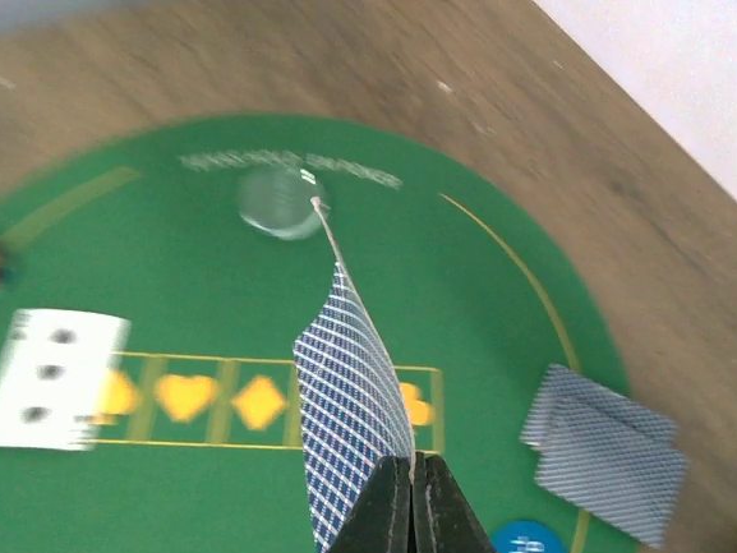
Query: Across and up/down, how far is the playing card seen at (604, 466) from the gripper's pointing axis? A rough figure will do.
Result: To center the playing card seen at (604, 466) on the tool axis, the gripper moves 5 inches to the right and 6 inches down.
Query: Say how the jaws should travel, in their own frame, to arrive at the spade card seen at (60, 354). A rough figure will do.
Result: In the gripper frame, the offset from the fingertips to the spade card seen at (60, 354) is 9 inches to the left, 3 inches down and 8 inches forward.
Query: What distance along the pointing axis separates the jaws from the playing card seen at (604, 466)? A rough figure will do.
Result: The playing card seen at (604, 466) is 7 inches ahead.
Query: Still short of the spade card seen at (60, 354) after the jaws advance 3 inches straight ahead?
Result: Yes
